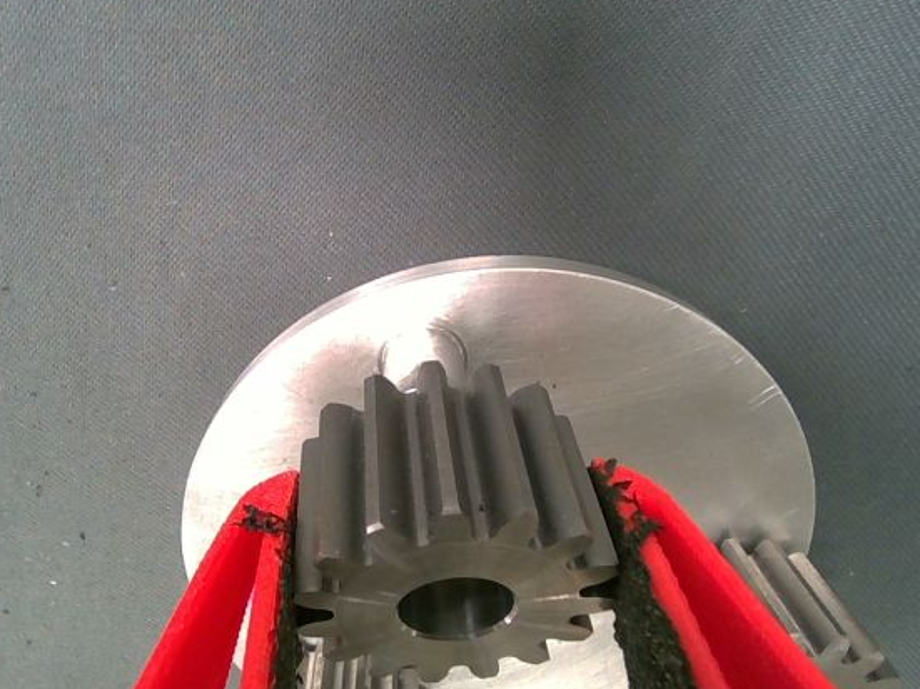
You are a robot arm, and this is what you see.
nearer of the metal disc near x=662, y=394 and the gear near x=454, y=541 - the gear
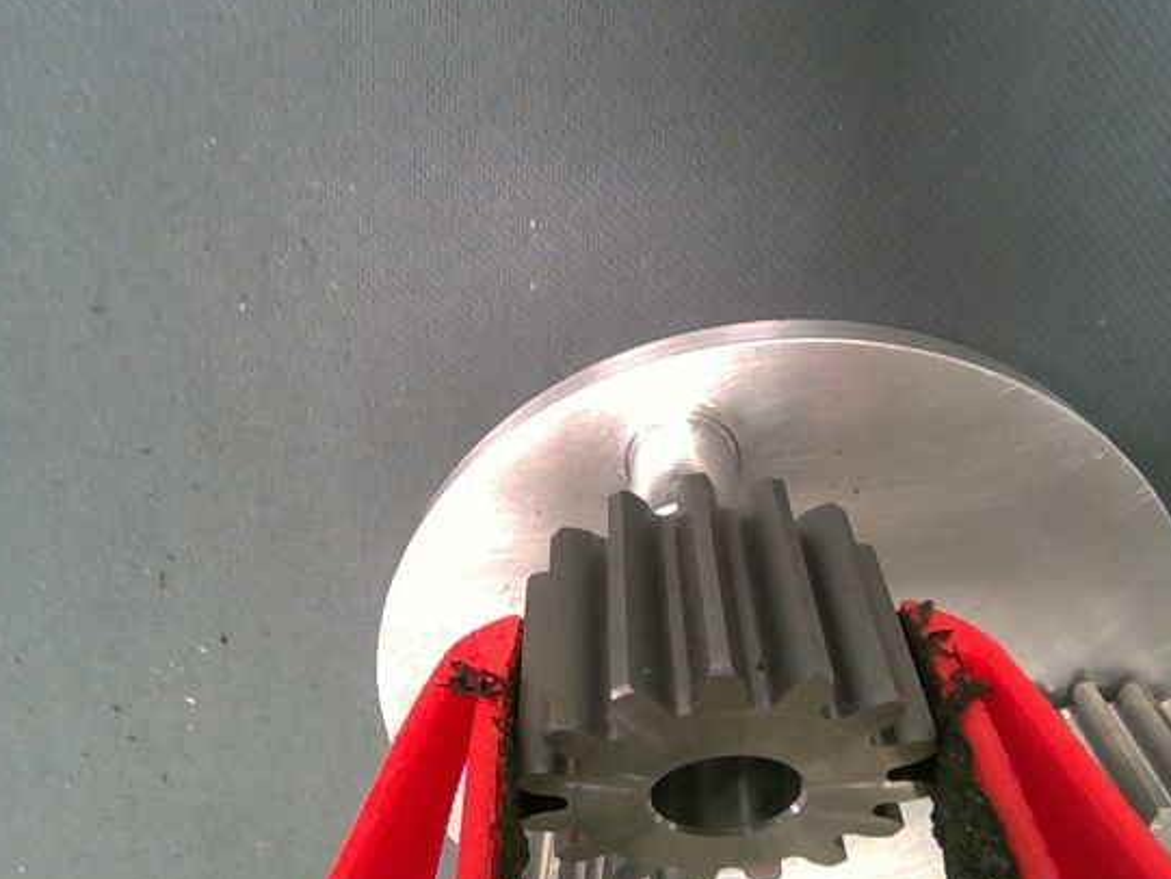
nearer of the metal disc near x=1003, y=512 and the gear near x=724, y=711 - the gear
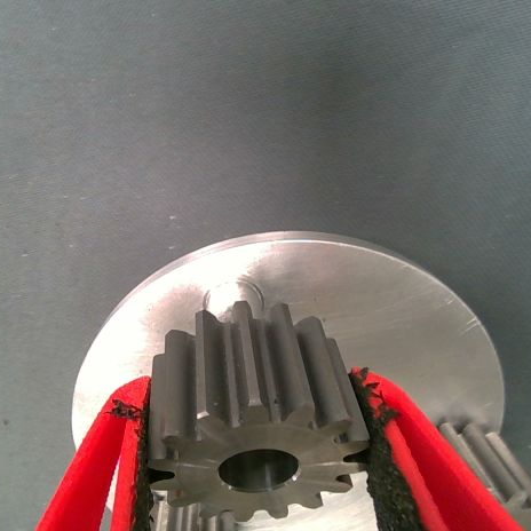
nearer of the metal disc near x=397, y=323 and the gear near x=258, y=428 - the gear
